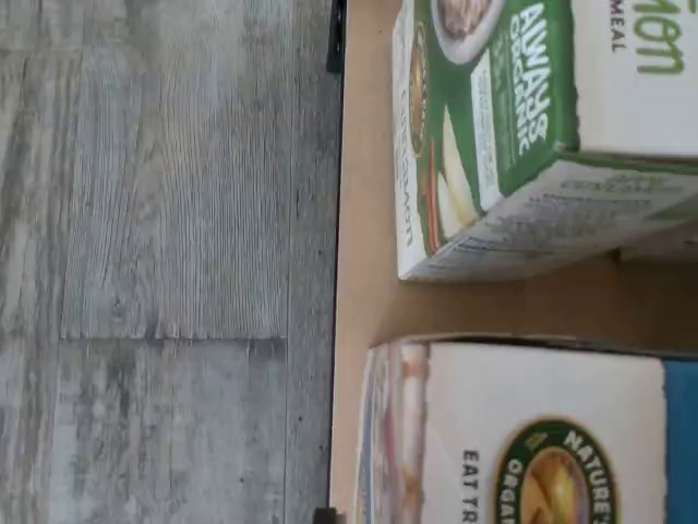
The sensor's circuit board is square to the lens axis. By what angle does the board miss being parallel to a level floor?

approximately 9°

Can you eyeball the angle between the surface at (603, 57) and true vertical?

approximately 83°

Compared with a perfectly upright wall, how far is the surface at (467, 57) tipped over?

approximately 6°

